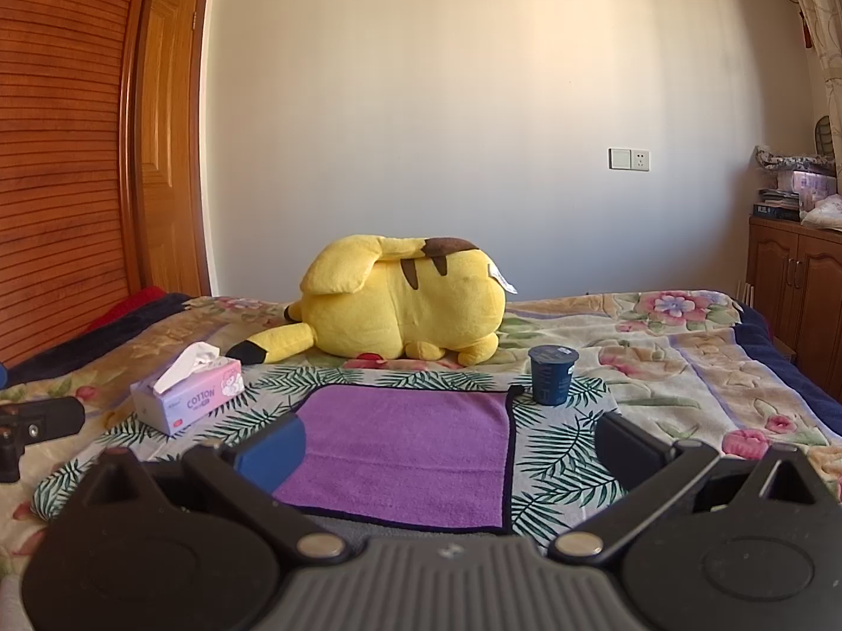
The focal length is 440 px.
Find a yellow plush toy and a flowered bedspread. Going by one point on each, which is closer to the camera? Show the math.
Yellow plush toy: at (392, 298), depth ≈ 78.0 cm
Flowered bedspread: at (672, 365), depth ≈ 70.9 cm
Compare the depths: 70.9 < 78.0
Closer: flowered bedspread
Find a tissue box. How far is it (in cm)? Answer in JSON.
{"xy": [194, 397], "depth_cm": 50.3}
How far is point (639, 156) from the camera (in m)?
1.58
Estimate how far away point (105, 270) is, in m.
0.80
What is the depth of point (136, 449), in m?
0.43
